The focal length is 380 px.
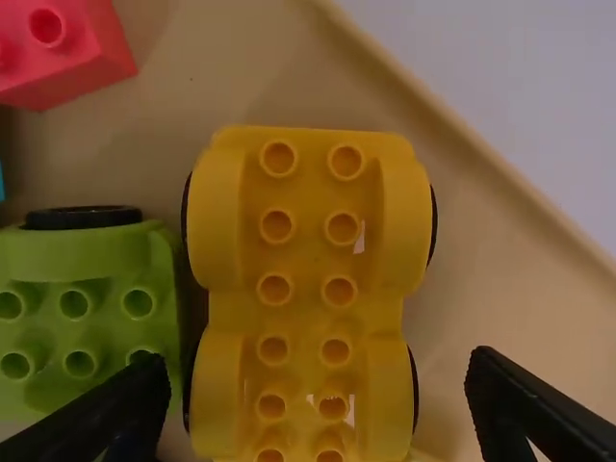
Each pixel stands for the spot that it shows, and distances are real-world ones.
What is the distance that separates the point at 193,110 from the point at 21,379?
0.275 feet

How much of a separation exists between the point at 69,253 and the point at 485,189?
0.115m

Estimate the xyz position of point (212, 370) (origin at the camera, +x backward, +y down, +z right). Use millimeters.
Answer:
(-89, 32, -25)

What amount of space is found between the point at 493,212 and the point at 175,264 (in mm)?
96

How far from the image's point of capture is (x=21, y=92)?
97 mm

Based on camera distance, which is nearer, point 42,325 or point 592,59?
point 42,325

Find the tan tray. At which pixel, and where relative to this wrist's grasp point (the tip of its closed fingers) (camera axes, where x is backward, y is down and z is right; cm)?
(481, 261), offset (-2.7, -2.6, 5.3)

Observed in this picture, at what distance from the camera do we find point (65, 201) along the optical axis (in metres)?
0.116

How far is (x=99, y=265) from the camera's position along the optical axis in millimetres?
87

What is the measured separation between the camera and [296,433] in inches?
3.95

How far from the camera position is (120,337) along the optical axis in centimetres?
9.5

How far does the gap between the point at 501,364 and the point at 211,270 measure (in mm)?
69

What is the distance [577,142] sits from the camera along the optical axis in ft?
0.393

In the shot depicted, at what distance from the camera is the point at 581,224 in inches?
4.84

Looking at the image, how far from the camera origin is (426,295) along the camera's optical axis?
124mm

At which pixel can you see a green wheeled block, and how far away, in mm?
(107,332), 95 mm

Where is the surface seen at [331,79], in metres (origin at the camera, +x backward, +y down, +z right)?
(-0.113, -0.047, 0.005)

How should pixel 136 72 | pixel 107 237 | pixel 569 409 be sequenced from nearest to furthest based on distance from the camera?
pixel 569 409, pixel 107 237, pixel 136 72

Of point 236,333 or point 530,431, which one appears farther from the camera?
point 236,333
